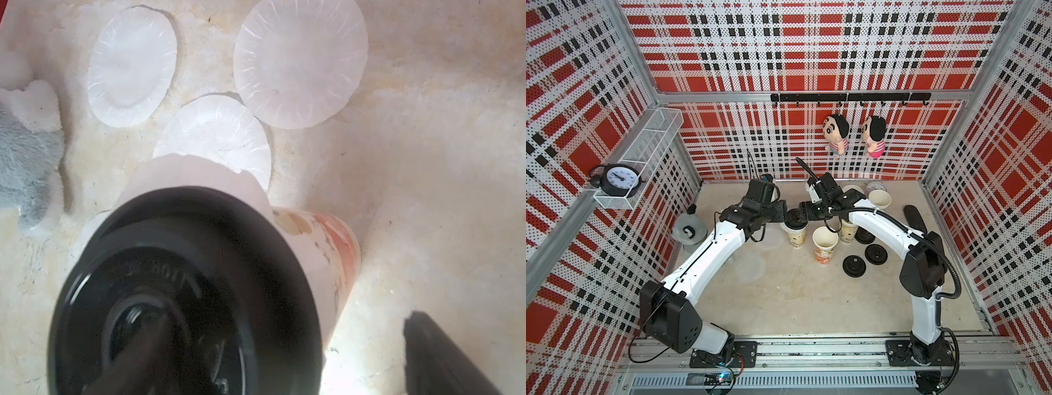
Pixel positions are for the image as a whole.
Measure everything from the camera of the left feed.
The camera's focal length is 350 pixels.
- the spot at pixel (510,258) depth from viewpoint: 8.8 inches
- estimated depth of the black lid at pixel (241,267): 3.7 inches
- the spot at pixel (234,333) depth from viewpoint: 3.6 inches
